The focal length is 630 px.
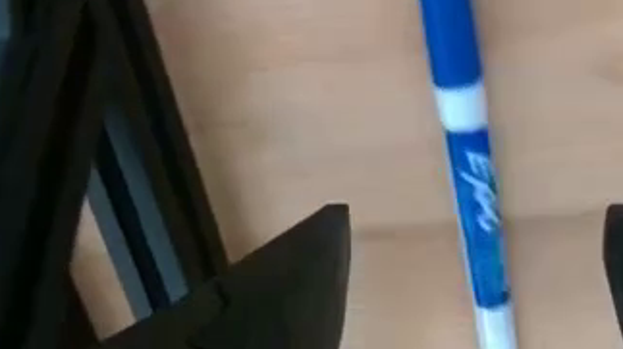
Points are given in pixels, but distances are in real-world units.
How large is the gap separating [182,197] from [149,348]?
0.110 metres

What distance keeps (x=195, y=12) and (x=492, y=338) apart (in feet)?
0.364

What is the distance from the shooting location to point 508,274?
0.521ft

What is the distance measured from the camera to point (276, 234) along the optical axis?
175mm

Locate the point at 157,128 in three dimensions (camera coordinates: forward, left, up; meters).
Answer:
(0.162, 0.038, 0.012)

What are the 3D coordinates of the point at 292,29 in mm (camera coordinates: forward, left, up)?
(149, 4, 35)

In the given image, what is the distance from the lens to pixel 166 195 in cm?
16.3

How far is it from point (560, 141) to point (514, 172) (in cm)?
1.3

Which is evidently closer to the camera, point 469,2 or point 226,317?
point 226,317

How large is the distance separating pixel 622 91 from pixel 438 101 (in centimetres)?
4.1

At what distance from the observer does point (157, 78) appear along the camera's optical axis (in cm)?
15.9

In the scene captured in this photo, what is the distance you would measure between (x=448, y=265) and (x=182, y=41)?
8.9cm

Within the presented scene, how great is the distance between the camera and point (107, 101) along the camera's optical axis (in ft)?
0.486

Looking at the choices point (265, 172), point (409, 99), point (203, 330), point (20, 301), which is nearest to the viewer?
point (203, 330)

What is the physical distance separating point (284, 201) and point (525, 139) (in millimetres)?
65

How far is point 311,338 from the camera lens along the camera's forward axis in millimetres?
80

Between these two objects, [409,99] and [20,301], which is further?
[409,99]

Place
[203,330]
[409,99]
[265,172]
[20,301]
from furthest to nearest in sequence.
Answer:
[265,172] > [409,99] > [20,301] > [203,330]

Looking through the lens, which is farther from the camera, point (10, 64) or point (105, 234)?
point (105, 234)

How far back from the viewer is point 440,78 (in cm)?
13.3

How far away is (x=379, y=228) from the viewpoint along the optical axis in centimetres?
16.5

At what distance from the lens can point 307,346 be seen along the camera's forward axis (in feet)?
0.259

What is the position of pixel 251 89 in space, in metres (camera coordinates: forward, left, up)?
(0.159, 0.014, 0.021)
